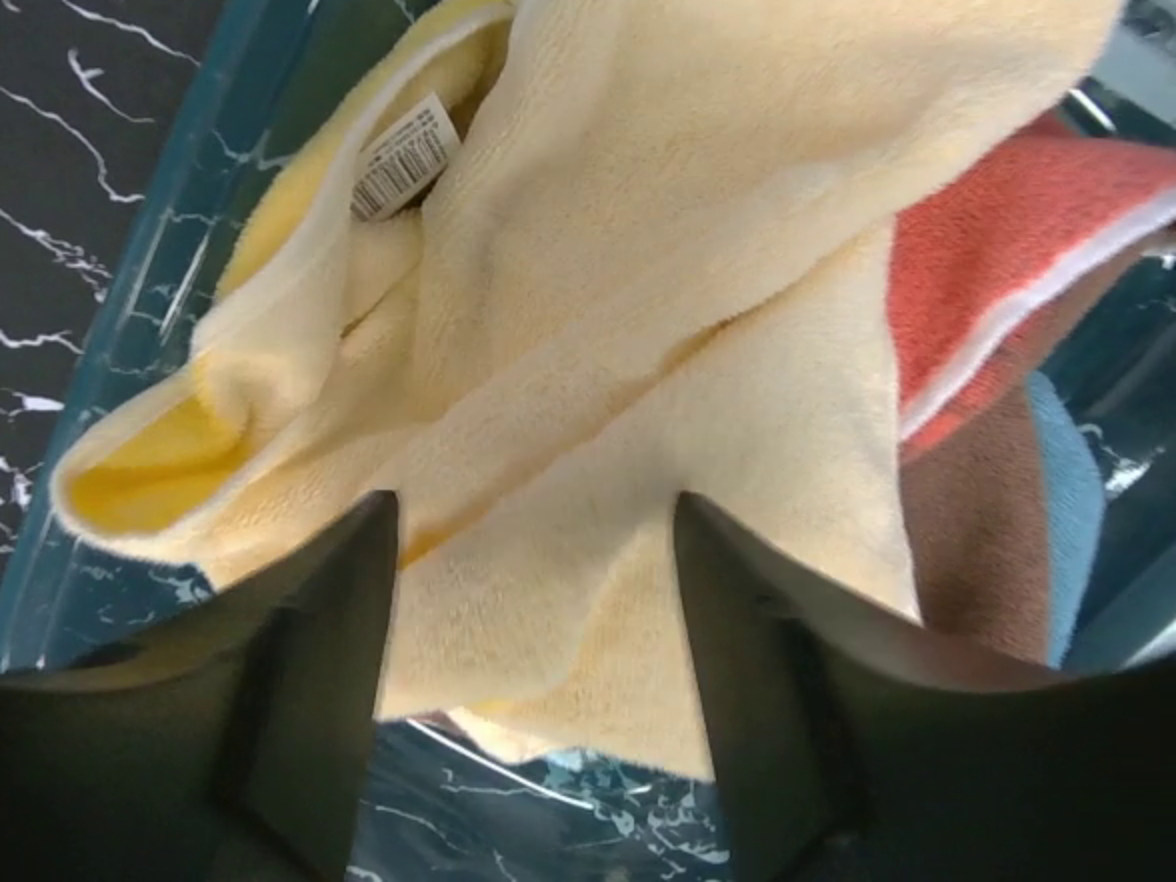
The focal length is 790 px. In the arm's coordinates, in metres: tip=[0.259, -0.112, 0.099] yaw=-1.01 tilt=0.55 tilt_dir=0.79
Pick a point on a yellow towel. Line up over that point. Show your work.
Yellow towel: at (697, 283)
Spot straight below the gripper: (535, 509)
Offset right in the picture ≈ 0.028 m
Offset up in the picture ≈ 0.043 m
Picture right, in the arm's axes = (cos(yaw), sin(yaw)) = (cos(-1.01), sin(-1.01)) = (0.532, -0.847)
Picture up, in the arm's axes = (-sin(yaw), cos(yaw)) = (0.847, 0.532)
Move = offset right * picture right + offset up * picture up = 0.028 * (0.532, -0.847) + 0.043 * (0.847, 0.532) = (0.051, -0.001) m
New position = tip + move = (0.259, -0.112) + (0.051, -0.001) = (0.310, -0.113) m
Distance to move = sqrt(0.051^2 + (-0.001)^2) = 0.051 m
Lined up before moving (within 0.02 m)? 0.051 >= 0.02, so no
